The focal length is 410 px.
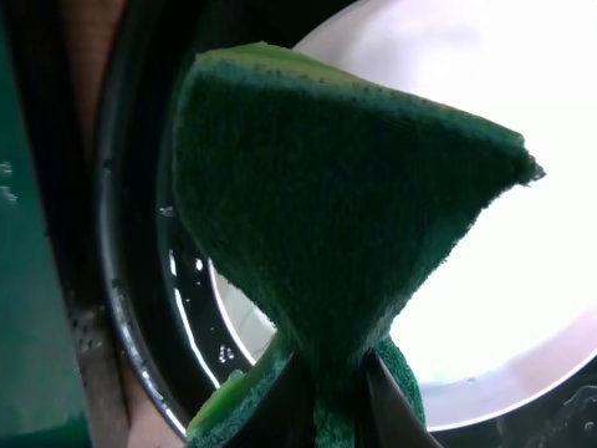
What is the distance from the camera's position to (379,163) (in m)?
0.08

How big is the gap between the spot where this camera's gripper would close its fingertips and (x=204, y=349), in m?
0.10

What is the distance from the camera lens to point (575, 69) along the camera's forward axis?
0.14 m

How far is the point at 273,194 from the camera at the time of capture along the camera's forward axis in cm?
8.2

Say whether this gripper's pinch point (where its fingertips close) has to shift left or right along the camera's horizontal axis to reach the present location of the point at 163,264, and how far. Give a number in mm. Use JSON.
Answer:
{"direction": "left", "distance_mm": 59}

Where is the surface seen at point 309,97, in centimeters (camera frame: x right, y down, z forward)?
(0.2, -2.4, 7.8)

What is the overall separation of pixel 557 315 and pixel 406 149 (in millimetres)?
162

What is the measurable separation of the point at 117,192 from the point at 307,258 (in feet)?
0.30

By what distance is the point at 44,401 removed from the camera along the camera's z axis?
0.616 feet

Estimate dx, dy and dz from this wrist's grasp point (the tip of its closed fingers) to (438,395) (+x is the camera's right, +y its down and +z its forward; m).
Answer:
(0.063, 0.052, 0.101)

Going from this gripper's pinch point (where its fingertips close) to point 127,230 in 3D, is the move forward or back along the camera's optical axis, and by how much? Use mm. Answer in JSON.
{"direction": "forward", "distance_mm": 54}

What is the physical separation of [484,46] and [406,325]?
121 mm

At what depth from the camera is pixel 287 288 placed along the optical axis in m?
0.08

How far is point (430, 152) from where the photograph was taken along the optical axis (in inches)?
3.10

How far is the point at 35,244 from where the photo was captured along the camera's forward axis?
0.16 meters

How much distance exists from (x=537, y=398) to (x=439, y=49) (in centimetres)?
18.7

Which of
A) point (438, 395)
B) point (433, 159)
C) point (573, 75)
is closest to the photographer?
point (433, 159)

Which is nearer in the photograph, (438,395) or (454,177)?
(454,177)

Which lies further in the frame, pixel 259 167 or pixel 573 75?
pixel 573 75

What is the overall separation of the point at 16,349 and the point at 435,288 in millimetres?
181

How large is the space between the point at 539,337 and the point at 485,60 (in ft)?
0.45

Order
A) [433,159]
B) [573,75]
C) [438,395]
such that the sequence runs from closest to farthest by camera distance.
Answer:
[433,159] → [573,75] → [438,395]

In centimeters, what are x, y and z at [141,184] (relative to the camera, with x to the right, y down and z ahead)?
(-5.5, -1.4, 14.8)

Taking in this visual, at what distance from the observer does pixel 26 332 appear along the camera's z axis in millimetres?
176

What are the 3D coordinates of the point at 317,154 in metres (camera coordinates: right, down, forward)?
(0.004, -0.013, 0.079)

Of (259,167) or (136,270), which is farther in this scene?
(136,270)

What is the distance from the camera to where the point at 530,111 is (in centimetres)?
15.0
